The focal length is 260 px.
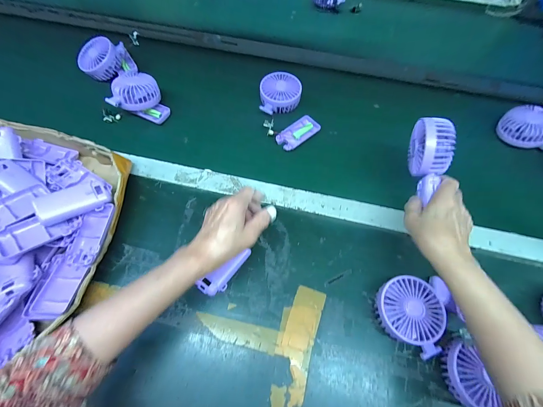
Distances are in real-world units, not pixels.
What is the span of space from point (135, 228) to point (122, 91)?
27.7 centimetres

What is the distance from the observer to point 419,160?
38.1 cm

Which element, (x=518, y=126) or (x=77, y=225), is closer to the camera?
(x=77, y=225)

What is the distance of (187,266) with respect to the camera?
29.2 cm

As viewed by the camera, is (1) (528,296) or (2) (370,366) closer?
(2) (370,366)

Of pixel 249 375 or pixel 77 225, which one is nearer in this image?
pixel 249 375

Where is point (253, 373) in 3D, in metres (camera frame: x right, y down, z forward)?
(-0.024, 0.231, 0.353)

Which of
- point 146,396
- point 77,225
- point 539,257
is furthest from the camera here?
point 539,257

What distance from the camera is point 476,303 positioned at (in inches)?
10.74

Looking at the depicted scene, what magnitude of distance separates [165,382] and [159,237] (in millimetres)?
210

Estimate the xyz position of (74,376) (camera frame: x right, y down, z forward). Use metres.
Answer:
(-0.180, 0.158, 0.238)

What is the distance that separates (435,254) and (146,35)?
760 millimetres

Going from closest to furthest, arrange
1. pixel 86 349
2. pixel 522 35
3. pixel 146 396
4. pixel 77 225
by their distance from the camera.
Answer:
pixel 86 349 < pixel 146 396 < pixel 77 225 < pixel 522 35

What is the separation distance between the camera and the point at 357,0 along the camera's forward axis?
0.792 metres

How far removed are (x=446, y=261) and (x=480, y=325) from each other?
0.223 ft

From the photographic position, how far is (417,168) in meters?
0.389

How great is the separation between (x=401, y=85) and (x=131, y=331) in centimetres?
77.2

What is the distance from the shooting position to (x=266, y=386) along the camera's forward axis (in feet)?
1.138

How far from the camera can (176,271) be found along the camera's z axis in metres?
0.287

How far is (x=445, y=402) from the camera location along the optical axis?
344 mm

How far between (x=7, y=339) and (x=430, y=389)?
0.559 meters

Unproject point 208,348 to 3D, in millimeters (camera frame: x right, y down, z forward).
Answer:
(-89, 204, 366)

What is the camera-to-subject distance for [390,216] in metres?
0.455
